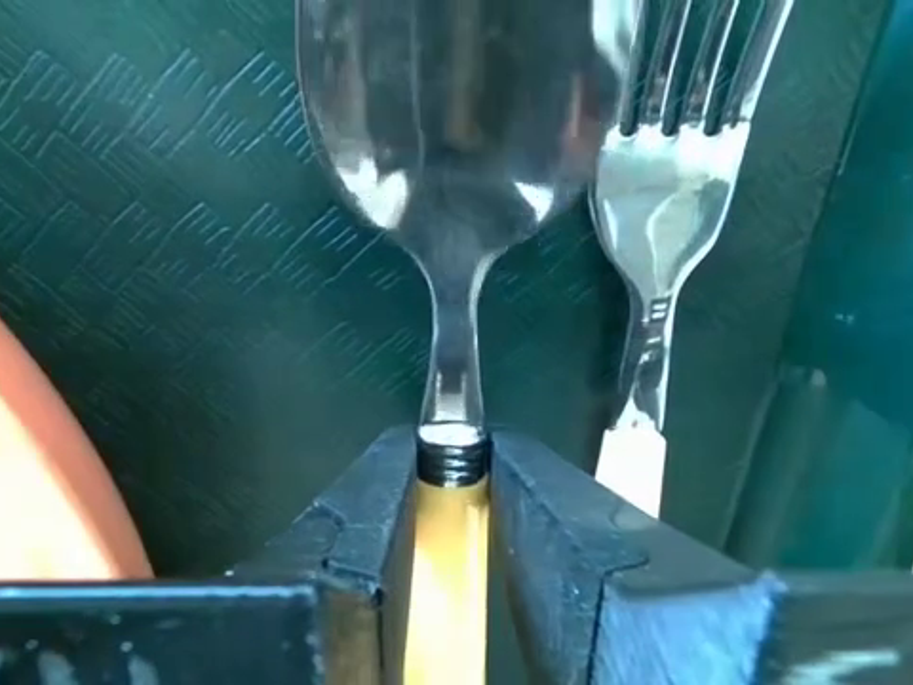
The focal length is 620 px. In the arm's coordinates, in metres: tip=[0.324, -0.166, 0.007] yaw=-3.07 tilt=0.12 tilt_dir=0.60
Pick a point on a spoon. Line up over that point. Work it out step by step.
Spoon: pixel (432, 141)
Where the gripper would land: (455, 450)
Error right in the picture ≈ -0.004 m
Error up in the picture ≈ 0.052 m
Picture right, in the arm's axes = (cos(yaw), sin(yaw)) = (cos(-3.07), sin(-3.07)) = (-0.997, -0.072)
Picture up, in the arm's axes = (-sin(yaw), cos(yaw)) = (0.072, -0.997)
Move = error right × picture right + error up × picture up = -0.004 × (-0.997, -0.072) + 0.052 × (0.072, -0.997) = (0.008, -0.052) m
Target = tip + move = (0.324, -0.166) + (0.008, -0.052) = (0.332, -0.218) m
Length of the move = √(0.008² + (-0.052)²) = 0.053 m
Already lined up (within 0.02 m)? 0.053 ≥ 0.02, so no
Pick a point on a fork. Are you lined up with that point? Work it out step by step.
Fork: pixel (659, 191)
Where the gripper would land: (455, 450)
Error right in the picture ≈ 0.031 m
Error up in the picture ≈ 0.044 m
Picture right, in the arm's axes = (cos(yaw), sin(yaw)) = (cos(-3.07), sin(-3.07)) = (-0.997, -0.072)
Picture up, in the arm's axes = (-sin(yaw), cos(yaw)) = (0.072, -0.997)
Move = error right × picture right + error up × picture up = 0.031 × (-0.997, -0.072) + 0.044 × (0.072, -0.997) = (-0.028, -0.046) m
Target = tip + move = (0.324, -0.166) + (-0.028, -0.046) = (0.296, -0.212) m
Length of the move = √((-0.028)² + (-0.046)²) = 0.054 m
Lined up (within 0.02 m)? 0.054 ≥ 0.02, so no
